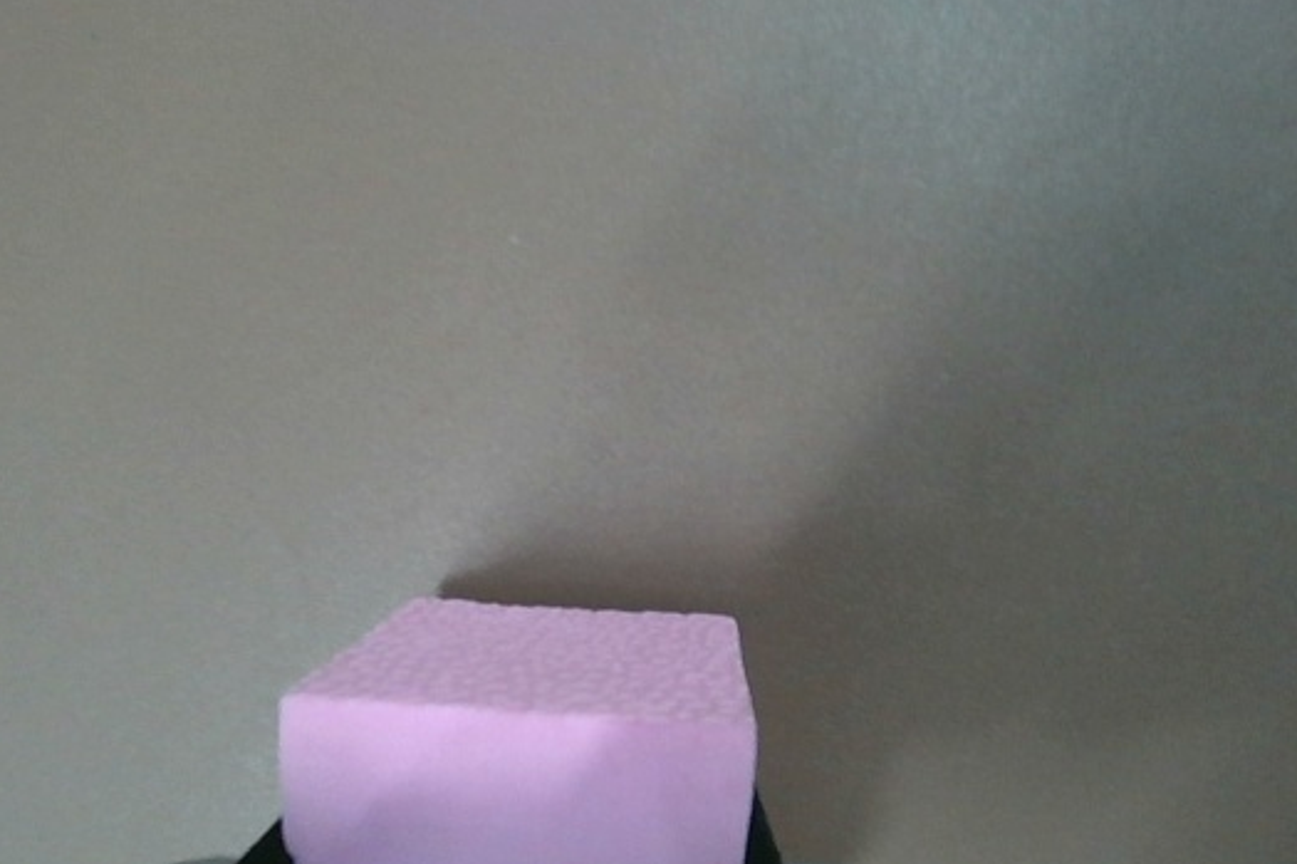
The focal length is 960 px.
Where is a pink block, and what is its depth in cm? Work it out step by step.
Location: (518, 786)
Endpoints: (285, 829), (746, 829)
Span in the image = 746 - 285 = 461 px
True span: about 5.7 cm
Distance = focal length * true span / span in the image = 960 * 5.7 / 461 = 11.9 cm
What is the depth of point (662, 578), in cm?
17.9
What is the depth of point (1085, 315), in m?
0.166
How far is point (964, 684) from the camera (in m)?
0.171
